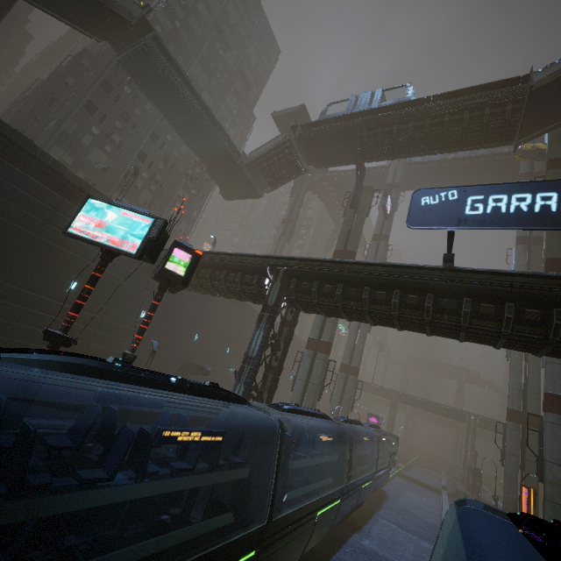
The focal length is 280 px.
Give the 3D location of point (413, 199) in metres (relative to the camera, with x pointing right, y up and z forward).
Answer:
(5.57, 3.40, 11.77)

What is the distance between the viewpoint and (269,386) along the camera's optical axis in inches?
657

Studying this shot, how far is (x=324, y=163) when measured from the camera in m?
31.3

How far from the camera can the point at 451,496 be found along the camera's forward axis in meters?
39.8

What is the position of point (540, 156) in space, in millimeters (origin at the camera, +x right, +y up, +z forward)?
(27276, 13017, 29438)

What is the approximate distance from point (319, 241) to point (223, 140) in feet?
160

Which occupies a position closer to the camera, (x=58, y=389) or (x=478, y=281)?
(x=478, y=281)

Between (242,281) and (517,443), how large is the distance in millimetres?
26720

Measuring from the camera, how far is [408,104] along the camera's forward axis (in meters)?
23.5

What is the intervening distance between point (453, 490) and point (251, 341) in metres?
49.9

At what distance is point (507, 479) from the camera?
22.9 m

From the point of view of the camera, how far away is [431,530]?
2306 cm

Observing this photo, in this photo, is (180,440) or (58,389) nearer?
(180,440)

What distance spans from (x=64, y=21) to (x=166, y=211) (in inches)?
688

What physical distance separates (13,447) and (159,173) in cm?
3711

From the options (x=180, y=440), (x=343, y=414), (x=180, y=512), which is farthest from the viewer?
(x=343, y=414)

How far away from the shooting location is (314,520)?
11320 mm

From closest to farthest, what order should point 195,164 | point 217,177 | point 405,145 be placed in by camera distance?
point 405,145 → point 217,177 → point 195,164

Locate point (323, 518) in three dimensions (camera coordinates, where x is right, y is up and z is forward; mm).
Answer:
(1915, -10506, 12383)

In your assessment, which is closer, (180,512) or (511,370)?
(180,512)

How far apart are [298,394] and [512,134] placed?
2591 cm

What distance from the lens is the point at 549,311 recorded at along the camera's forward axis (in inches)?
395

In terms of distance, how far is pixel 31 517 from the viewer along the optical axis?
349cm
